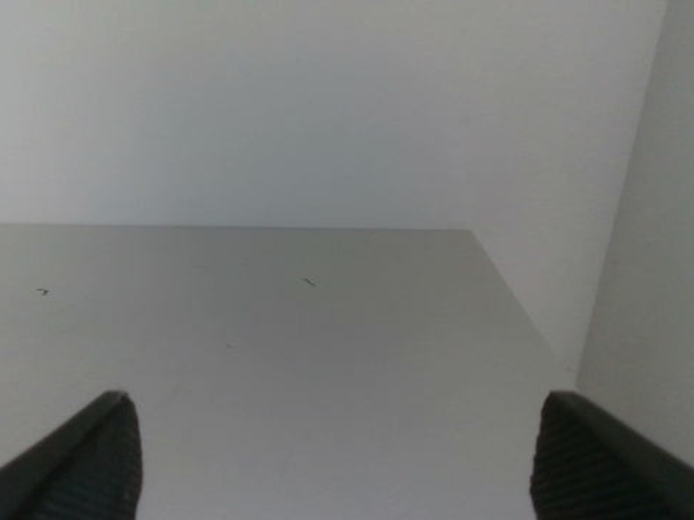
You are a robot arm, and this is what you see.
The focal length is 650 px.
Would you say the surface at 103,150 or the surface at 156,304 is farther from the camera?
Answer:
surface at 103,150
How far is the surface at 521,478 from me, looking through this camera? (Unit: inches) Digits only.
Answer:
14.3
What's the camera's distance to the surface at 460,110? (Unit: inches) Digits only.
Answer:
24.4
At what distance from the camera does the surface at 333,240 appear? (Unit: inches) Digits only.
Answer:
25.3
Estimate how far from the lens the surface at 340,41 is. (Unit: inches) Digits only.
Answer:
22.9
